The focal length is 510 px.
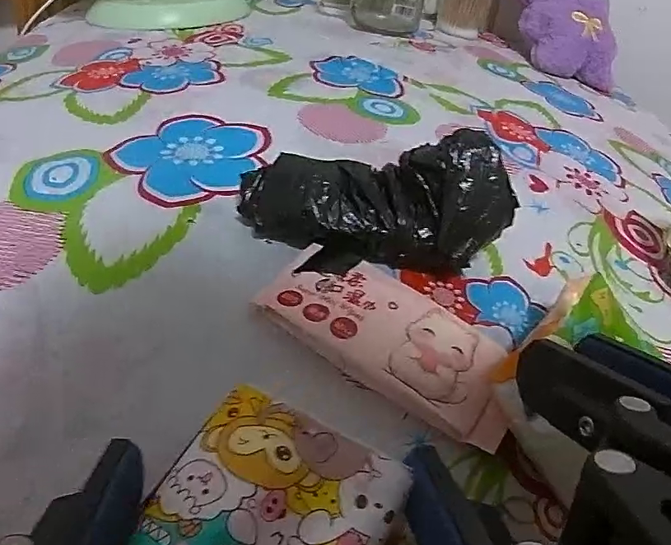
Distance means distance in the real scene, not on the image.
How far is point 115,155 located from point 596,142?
1.181ft

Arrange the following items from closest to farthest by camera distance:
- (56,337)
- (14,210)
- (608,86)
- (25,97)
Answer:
(56,337), (14,210), (25,97), (608,86)

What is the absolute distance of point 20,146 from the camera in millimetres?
233

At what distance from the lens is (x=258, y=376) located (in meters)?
0.151

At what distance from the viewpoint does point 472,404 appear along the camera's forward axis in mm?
149

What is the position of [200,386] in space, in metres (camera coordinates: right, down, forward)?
(-0.040, 0.034, 0.145)

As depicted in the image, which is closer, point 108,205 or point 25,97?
point 108,205

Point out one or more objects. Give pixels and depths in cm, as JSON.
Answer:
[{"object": "yellow cartoon pack", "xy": [255, 534], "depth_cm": 9.2}]

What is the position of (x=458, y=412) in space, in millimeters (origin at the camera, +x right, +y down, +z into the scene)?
(38, 41, 146)

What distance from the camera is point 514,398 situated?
0.141 meters

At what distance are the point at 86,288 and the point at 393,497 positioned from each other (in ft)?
0.420

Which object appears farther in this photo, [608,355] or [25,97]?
[25,97]

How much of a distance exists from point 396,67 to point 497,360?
0.315m

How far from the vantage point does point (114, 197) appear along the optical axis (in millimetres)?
209

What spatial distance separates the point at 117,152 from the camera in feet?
0.780

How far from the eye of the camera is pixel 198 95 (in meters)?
0.304

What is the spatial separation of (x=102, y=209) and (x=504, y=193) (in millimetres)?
165

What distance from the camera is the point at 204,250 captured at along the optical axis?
19.1 centimetres
